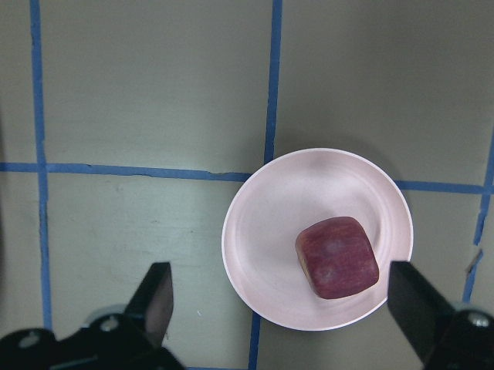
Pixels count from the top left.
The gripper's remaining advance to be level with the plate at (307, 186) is 0.226 m.
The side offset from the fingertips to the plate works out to 0.041 m right.
